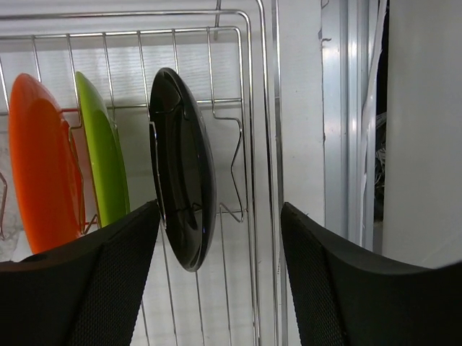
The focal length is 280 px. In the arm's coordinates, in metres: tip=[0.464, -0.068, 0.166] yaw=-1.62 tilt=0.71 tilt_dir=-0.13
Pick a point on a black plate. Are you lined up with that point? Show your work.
Black plate: at (184, 181)
Going straight down, the gripper lands at: (218, 202)
Gap right in the image ≈ -0.021 m
Gap up in the image ≈ 0.006 m
Image right, in the arm's axes = (cos(yaw), sin(yaw)) = (cos(-1.62), sin(-1.62)) = (-0.049, -0.999)
Image up, in the arm's axes = (-sin(yaw), cos(yaw)) = (0.999, -0.049)
Move = gap right × image right + gap up × image up = -0.021 × (-0.049, -0.999) + 0.006 × (0.999, -0.049) = (0.007, 0.021) m
Goal = tip + move = (0.464, -0.068) + (0.007, 0.021) = (0.471, -0.047) m
Distance to move = √(0.007² + 0.021²) = 0.022 m
Lined up (within 0.02 m)? 0.022 ≥ 0.02, so no
